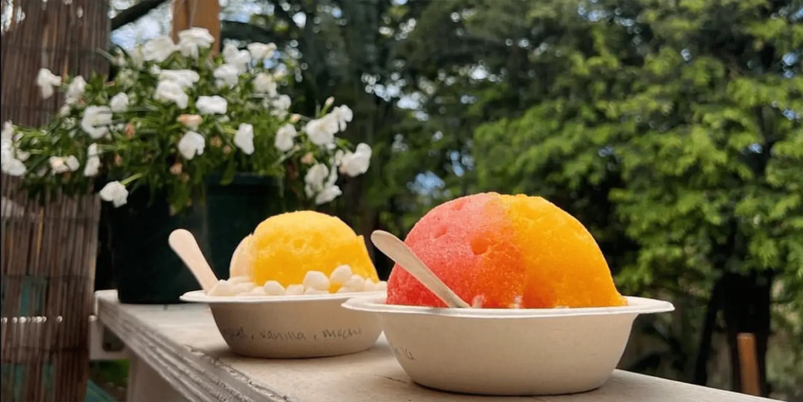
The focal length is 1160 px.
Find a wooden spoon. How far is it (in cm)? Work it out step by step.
Pixel: (416, 268)
Edge pixels: (373, 232), (466, 308)
Size in pixels = sqrt((466 - 373)^2 + (308 - 232)^2) = 120 px
Real size ≈ 5.7 cm
Depth = focal length * real size / size in pixels = 1160 * 5.7 / 120 = 55.1 cm
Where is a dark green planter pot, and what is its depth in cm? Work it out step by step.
Pixel: (155, 226)
Edge pixels: (99, 266), (277, 192)
Size in pixels = sqrt((277 - 99)^2 + (266 - 192)^2) = 193 px
Real size ≈ 19.1 cm
Depth = focal length * real size / size in pixels = 1160 * 19.1 / 193 = 114.8 cm
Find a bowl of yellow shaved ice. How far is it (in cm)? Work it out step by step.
Pixel: (295, 289)
Edge pixels: (181, 299), (374, 270)
Size in pixels = sqrt((374 - 181)^2 + (299 - 270)^2) = 195 px
Real size ≈ 12.1 cm
Depth = focal length * real size / size in pixels = 1160 * 12.1 / 195 = 72.0 cm
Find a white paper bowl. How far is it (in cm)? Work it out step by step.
Pixel: (507, 345)
Edge pixels: (343, 304), (673, 309)
Size in pixels = sqrt((673 - 343)^2 + (309 - 304)^2) = 330 px
Real size ≈ 15.8 cm
Depth = focal length * real size / size in pixels = 1160 * 15.8 / 330 = 55.5 cm
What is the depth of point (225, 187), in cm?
113.3
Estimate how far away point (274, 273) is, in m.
0.72
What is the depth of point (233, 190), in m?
1.14
